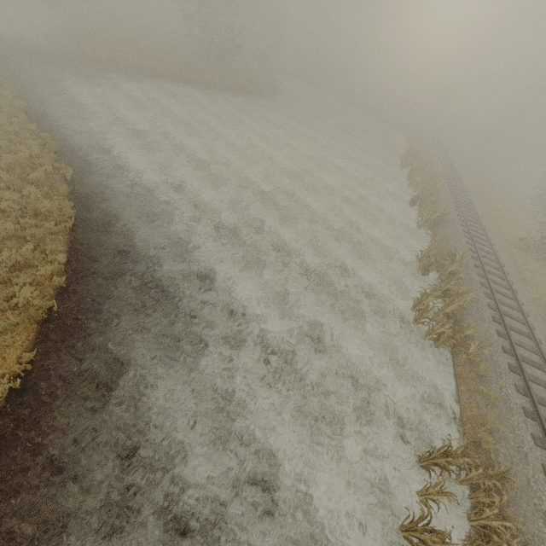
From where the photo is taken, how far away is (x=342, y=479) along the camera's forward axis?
765 cm

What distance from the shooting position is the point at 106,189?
43.8ft

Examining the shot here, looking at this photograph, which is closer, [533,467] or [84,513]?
[84,513]

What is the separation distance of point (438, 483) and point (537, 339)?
34.6 feet

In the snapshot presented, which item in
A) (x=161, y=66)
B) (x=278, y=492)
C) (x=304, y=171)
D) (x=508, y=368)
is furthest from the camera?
(x=161, y=66)

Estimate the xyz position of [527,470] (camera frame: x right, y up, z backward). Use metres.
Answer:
(7.96, -6.17, -8.53)

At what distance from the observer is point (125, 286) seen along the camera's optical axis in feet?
32.2

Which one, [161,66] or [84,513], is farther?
[161,66]

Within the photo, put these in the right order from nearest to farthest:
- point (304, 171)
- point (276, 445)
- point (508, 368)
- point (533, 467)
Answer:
point (276, 445), point (533, 467), point (508, 368), point (304, 171)

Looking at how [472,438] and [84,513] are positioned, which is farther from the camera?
[472,438]

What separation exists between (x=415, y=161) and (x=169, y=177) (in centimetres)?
2873

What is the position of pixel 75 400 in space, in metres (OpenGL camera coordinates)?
(-5.07, -3.28, -7.01)

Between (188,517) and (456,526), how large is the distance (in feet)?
24.1

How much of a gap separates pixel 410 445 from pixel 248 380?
5.69m

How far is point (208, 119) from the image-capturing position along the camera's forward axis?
82.0 feet

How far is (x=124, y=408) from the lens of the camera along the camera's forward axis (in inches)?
285

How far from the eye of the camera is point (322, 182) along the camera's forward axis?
73.2 feet
